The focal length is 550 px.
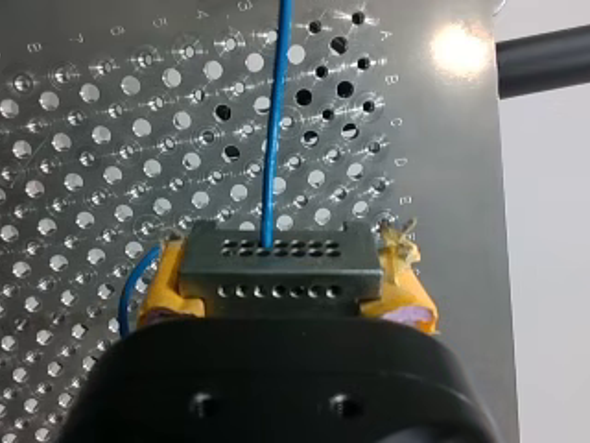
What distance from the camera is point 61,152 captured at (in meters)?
0.296

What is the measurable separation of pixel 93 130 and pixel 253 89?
0.288 feet

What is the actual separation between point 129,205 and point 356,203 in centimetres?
12.5

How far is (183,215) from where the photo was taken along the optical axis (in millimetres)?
307

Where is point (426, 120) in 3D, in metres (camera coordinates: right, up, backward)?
(0.070, 0.053, -0.298)

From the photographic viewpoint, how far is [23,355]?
325 millimetres

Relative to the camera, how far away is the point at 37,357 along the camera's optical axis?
12.85 inches

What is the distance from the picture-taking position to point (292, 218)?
12.19 inches

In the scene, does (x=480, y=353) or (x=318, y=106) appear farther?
(x=480, y=353)

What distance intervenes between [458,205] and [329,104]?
0.091 meters

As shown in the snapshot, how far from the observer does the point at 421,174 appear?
30.5cm

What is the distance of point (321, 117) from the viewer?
29.6cm

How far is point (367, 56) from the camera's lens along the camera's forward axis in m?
0.288

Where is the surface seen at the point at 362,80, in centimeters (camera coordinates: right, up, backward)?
(3.5, 7.3, -29.1)

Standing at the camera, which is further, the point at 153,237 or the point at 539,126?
the point at 539,126

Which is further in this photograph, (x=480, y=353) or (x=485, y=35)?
(x=480, y=353)

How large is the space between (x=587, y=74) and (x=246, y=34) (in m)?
0.194
